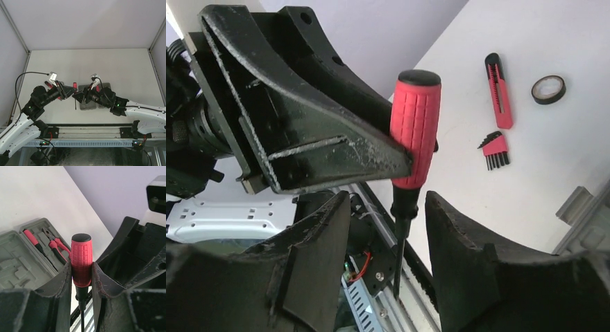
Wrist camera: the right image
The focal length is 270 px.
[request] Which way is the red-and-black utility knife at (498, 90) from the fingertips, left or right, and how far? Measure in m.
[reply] From here, 0.182 meters right.
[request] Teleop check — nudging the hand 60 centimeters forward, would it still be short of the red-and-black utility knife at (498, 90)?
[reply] No.
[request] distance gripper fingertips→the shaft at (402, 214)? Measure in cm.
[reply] 1.4 centimeters in a straight line.
